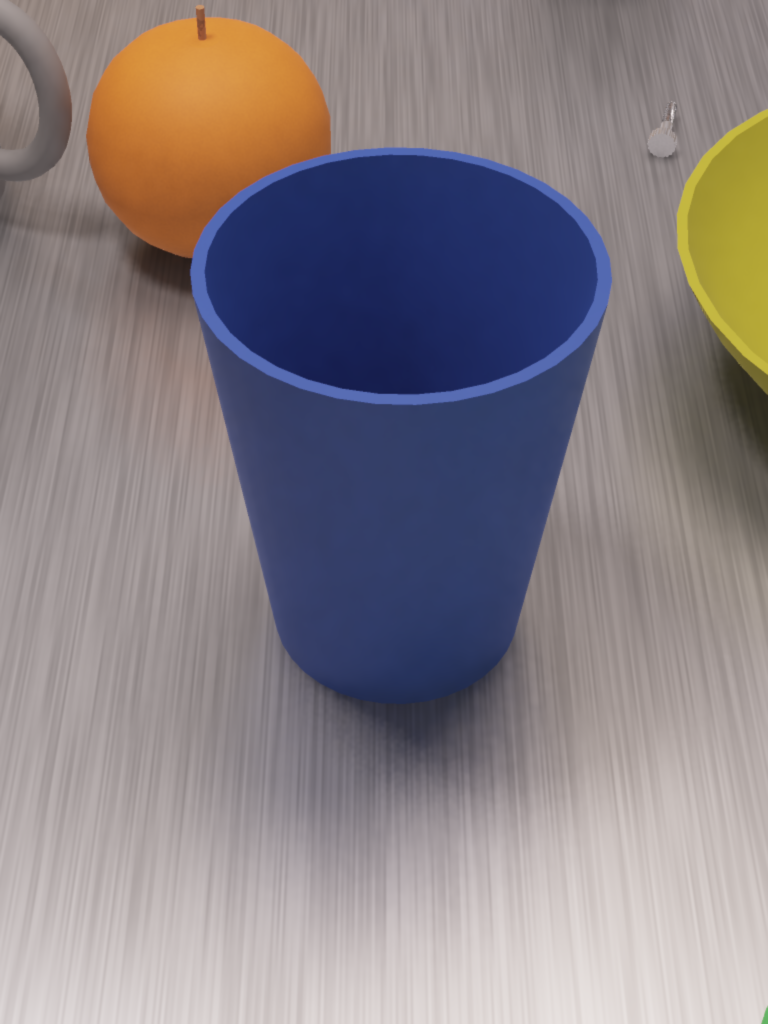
What's the spatial distance between the cup at pixel (399, 480) and the bolt at pixel (664, 134)? Use centimeters. No need to be exact. Answer: 28 cm.
What's the spatial distance between pixel (222, 258) and pixel (330, 688)? Use centimeters. No need to be exact. Answer: 11 cm.
What's the spatial distance between pixel (443, 436) and pixel (407, 348)? Use centimeters. No need to be exact. Answer: 9 cm.
What's the spatial distance between pixel (246, 181) and pixel (387, 240)? Use centimeters. No need to be exact. Answer: 11 cm.
Need depth of the bolt at pixel (664, 134) from the camera. Use centimeters. No need to be exact. Answer: 59 cm.
Pixel (443, 436) — depth? Use centimeters. No need to be exact. Answer: 35 cm.
